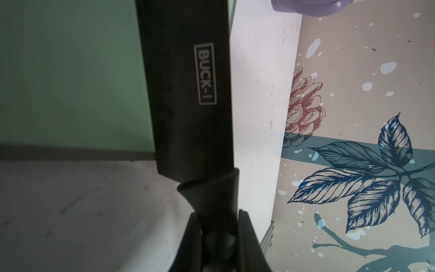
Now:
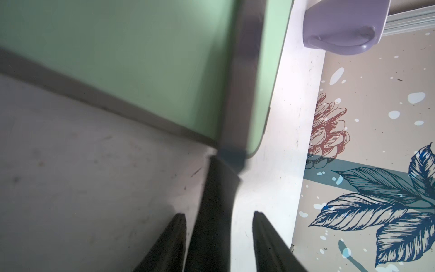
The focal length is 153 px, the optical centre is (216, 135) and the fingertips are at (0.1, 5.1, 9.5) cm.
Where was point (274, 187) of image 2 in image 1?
[243, 176]
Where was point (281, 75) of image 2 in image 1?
[242, 44]
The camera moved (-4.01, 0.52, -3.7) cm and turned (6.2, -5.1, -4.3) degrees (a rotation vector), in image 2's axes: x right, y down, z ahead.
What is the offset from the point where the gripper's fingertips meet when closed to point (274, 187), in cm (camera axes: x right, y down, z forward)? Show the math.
Match in image 1: (243, 176)
Lens distortion: small
With the camera's turn undone = (243, 176) rotated by (-6.2, 5.1, 4.3) degrees = (255, 198)
Parallax in x = 255 - 274 = -19 px
Pixels from centre = 255 - 216 = 39 px
Depth = (focal length · move right - pixels from centre · move ahead) / parallax = (153 · (-4.01) - 39 · (-3.7)) / (-19) = (-613.53 - (-144.3)) / (-19) = -469.23 / (-19) = 24.7 cm
Right of the camera ≈ 9.3 cm
Down from the camera ≈ 7.9 cm
Offset = (right, down, depth) - fingertips = (9.3, 7.9, 24.7) - (0.1, 5.1, 9.5) = (9.2, 2.8, 15.2) cm
Between the fingers? no
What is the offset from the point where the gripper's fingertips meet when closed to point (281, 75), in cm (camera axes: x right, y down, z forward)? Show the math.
Match in image 1: (242, 44)
Lens distortion: small
With the camera's turn undone = (242, 44) rotated by (-6.2, 5.1, 4.3) degrees = (260, 66)
Parallax in x = 260 - 281 = -21 px
Pixels from centre = 260 - 216 = 44 px
Depth = (focal length · move right - pixels from centre · move ahead) / parallax = (153 · (-4.01) - 44 · (-3.7)) / (-21) = (-613.53 - (-162.8)) / (-21) = -450.73 / (-21) = 21.5 cm
Right of the camera ≈ 9.2 cm
Down from the camera ≈ -7.8 cm
Offset = (right, down, depth) - fingertips = (9.2, -7.8, 21.5) - (0.1, 5.1, 9.5) = (9.1, -12.9, 12.0) cm
Between the fingers? no
